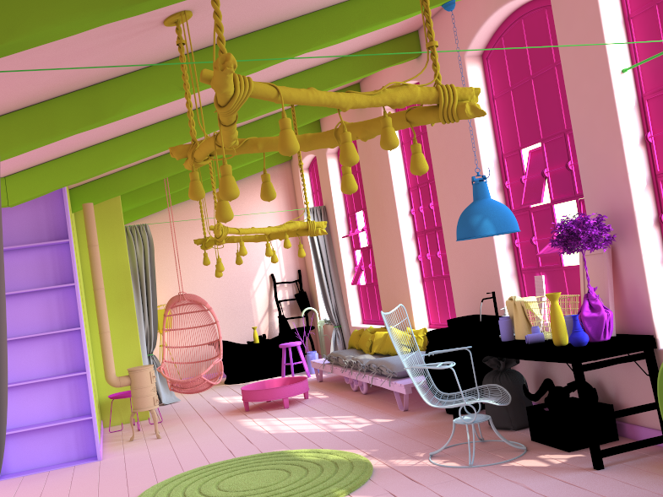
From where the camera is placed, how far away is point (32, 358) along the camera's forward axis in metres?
7.90

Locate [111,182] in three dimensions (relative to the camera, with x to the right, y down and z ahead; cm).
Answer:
(-274, -82, 922)

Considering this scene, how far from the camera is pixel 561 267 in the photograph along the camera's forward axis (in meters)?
6.74

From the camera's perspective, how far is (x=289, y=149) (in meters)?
3.39

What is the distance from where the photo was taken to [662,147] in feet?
17.7

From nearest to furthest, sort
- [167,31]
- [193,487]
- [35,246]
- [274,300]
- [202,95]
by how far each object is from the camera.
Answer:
1. [167,31]
2. [193,487]
3. [202,95]
4. [35,246]
5. [274,300]

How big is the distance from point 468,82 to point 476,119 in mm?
382

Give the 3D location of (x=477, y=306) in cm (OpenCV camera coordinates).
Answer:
(153, 61, 789)

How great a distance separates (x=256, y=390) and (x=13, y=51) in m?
6.58

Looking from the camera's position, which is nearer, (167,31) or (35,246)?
(167,31)

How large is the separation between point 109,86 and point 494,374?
4056mm

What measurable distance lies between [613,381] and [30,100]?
15.8 feet

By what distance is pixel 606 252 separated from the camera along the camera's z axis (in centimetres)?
566

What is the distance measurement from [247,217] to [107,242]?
418 cm

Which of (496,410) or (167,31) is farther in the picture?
(496,410)

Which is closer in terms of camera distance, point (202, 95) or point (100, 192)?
point (202, 95)

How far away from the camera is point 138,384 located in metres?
8.61

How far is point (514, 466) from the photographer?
5.50 meters

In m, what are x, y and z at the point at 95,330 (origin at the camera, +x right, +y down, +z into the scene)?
(-3.15, 1.10, 9.96)

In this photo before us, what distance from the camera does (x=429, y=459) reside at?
5989 mm

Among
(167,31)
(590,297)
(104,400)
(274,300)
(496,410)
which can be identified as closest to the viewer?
(167,31)

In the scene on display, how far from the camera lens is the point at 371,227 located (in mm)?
10598

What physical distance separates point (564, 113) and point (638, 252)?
5.04 feet
